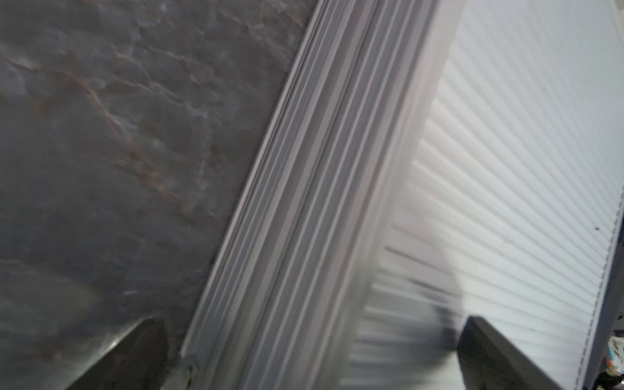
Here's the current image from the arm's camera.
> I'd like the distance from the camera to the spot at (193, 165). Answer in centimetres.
11 centimetres
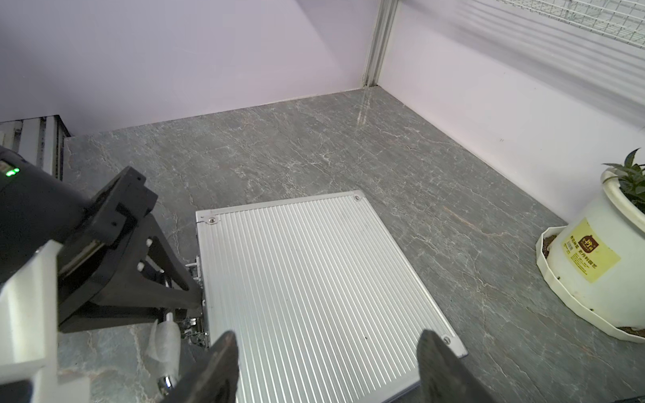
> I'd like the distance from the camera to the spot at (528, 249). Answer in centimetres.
42 centimetres
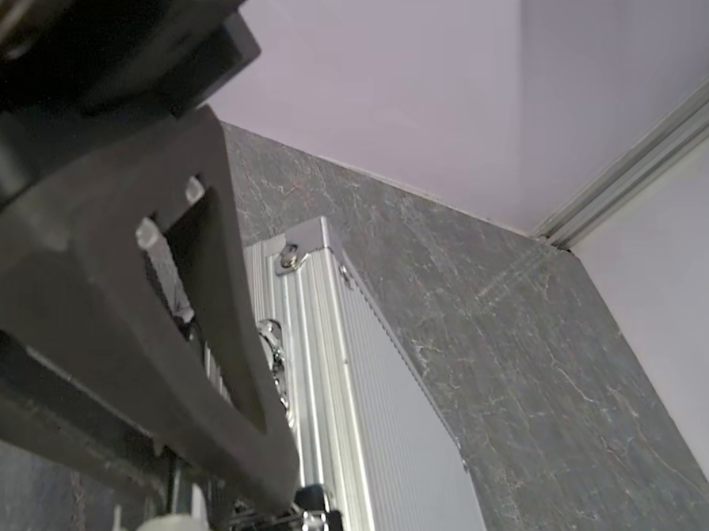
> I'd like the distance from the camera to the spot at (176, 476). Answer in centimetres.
9 centimetres
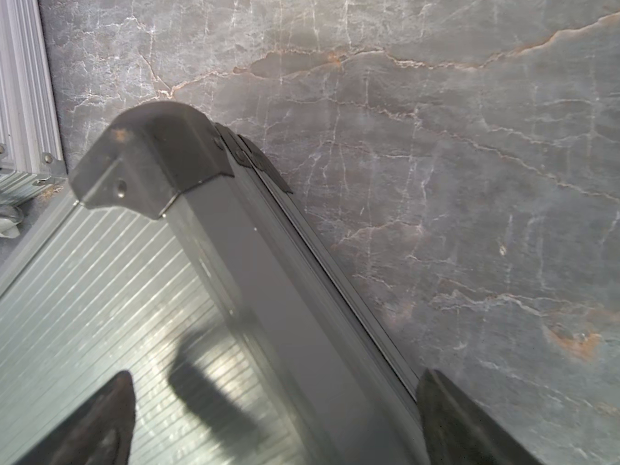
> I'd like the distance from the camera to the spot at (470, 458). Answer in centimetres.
8 centimetres
